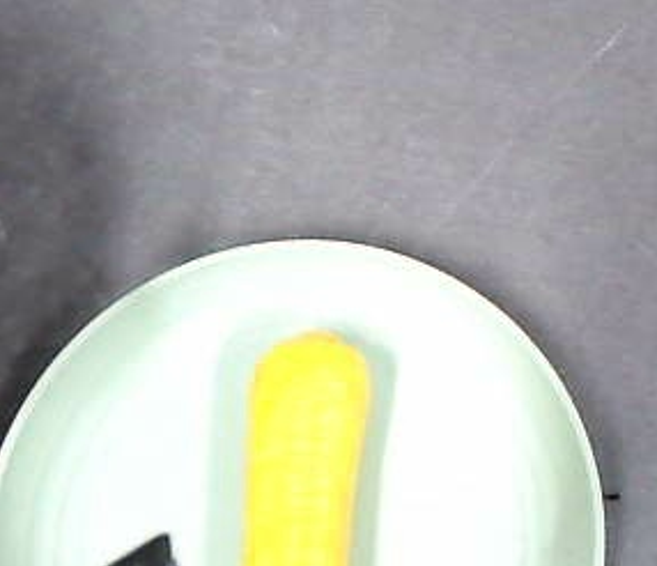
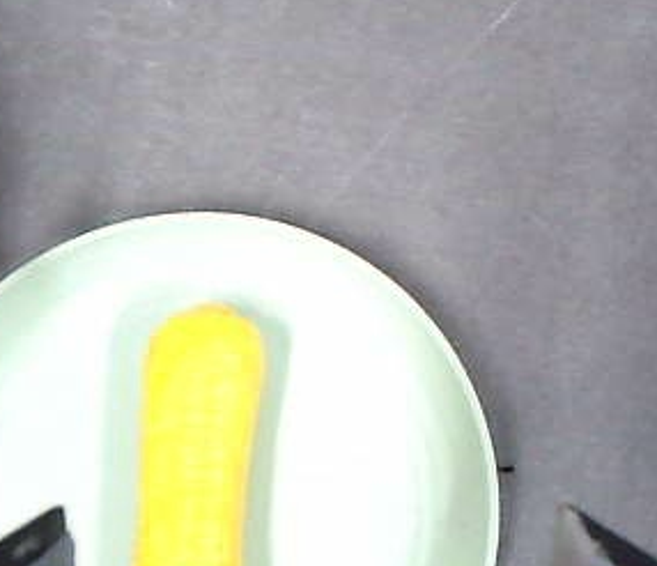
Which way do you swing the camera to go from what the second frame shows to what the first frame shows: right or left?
left
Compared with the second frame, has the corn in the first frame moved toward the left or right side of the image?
right
